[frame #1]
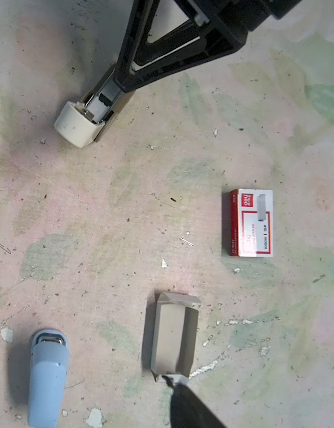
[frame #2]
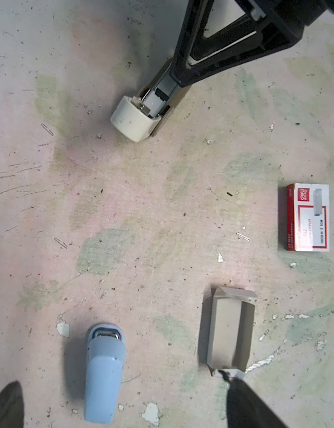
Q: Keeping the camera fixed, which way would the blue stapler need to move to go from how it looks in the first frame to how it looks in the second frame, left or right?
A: right
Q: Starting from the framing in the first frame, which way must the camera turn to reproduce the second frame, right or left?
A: left
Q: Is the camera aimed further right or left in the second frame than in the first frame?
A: left
